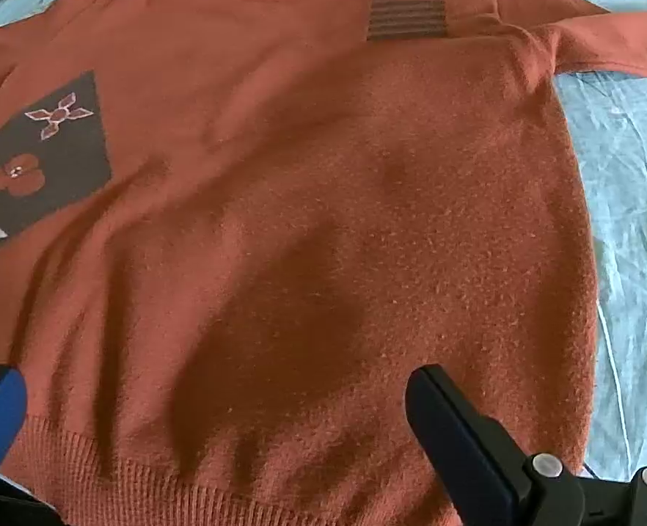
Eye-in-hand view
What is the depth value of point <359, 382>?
179 mm.
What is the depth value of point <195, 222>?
242 mm.
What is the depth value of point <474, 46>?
296 mm.
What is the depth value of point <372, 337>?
189 mm.
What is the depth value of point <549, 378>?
165 mm.
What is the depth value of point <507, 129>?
252 mm.
